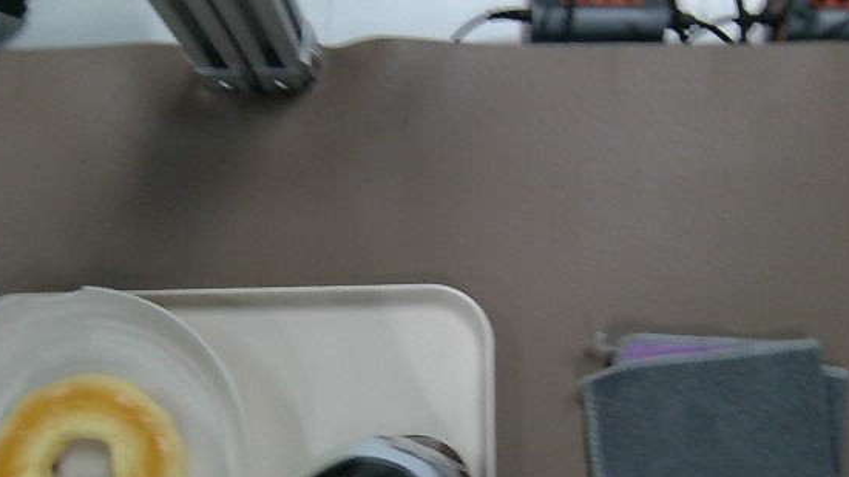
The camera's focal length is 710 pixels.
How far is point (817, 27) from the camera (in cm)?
48.3
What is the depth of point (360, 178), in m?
0.419
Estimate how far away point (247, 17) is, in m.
0.367
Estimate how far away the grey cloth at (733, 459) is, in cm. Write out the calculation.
Actual size ~ 12.9 cm
Edges: (591, 456), (840, 462)
Size in pixels = sqrt((840 - 591)**2 + (462 - 456)**2) = 249 px
Depth = focal length * actual size / size in pixels = 710 * 12.9 / 249 = 36.8 cm
